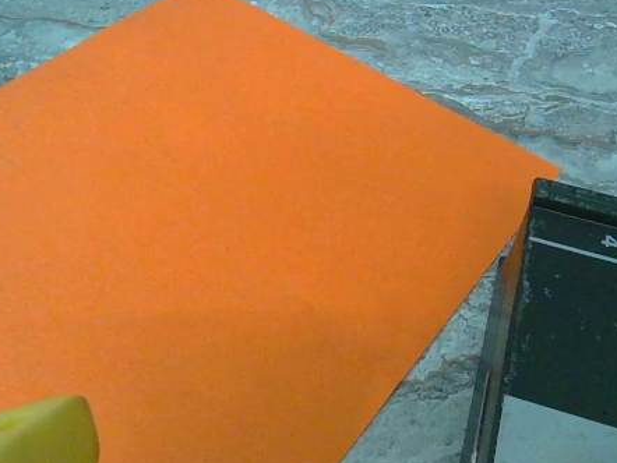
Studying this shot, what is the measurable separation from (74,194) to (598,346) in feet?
0.556

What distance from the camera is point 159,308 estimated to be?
0.169 m

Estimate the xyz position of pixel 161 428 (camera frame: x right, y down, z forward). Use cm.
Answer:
(-3.8, 5.2, 14.9)

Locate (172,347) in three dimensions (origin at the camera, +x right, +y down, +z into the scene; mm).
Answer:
(-39, 33, 161)

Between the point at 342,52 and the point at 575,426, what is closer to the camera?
the point at 575,426

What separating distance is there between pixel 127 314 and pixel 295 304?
5.0 centimetres

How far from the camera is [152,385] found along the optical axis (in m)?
0.156

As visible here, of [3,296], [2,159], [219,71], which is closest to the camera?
[3,296]

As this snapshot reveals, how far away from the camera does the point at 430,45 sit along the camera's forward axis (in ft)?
0.778

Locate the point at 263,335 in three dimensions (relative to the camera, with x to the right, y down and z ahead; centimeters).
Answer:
(-1.3, 3.0, 16.2)

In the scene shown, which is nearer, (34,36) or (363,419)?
(363,419)

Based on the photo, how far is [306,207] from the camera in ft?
0.618

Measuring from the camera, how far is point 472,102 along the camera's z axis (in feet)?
0.708

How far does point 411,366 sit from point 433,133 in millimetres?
94

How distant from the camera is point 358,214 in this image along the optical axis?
186 millimetres

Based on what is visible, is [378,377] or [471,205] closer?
[378,377]

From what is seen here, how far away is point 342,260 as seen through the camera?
0.176m

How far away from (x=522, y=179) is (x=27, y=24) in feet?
0.740

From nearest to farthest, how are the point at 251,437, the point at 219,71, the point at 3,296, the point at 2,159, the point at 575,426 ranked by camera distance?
the point at 575,426 → the point at 251,437 → the point at 3,296 → the point at 2,159 → the point at 219,71

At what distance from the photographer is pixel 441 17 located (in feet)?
0.818

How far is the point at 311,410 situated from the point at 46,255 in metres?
0.099

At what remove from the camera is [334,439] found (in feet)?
0.474

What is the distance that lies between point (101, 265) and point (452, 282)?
111 mm
